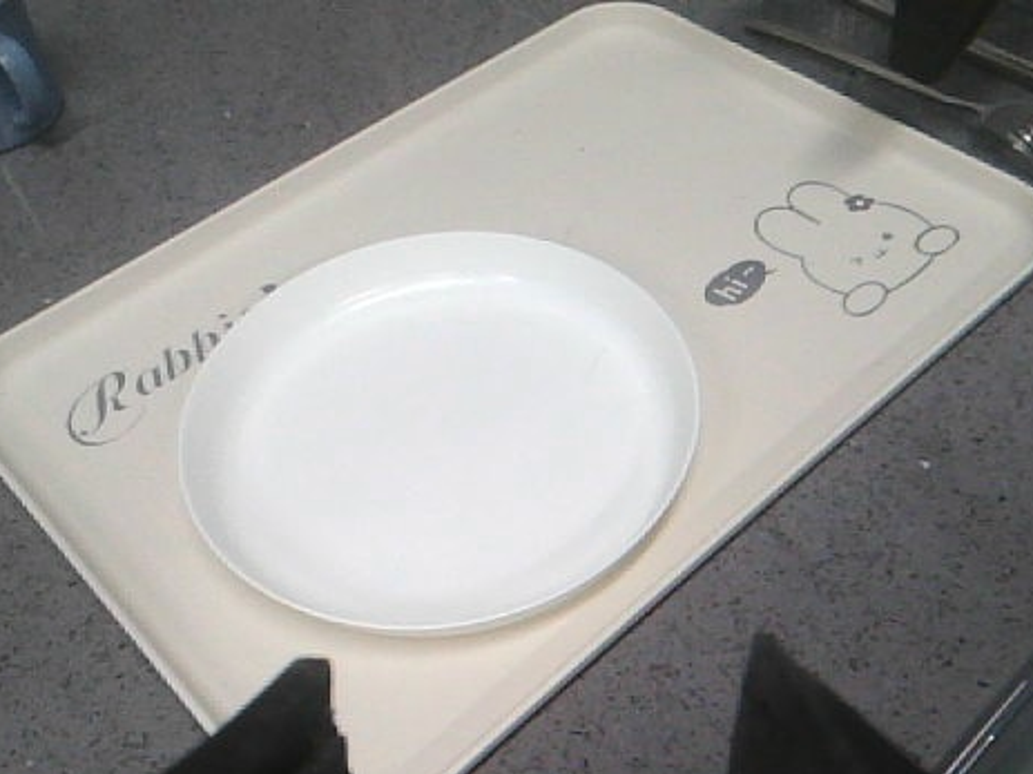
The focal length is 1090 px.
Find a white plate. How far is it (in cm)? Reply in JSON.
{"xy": [442, 429], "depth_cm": 40.2}
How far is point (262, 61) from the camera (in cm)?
56.8
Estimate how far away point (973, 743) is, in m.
0.326
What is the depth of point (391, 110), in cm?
53.4
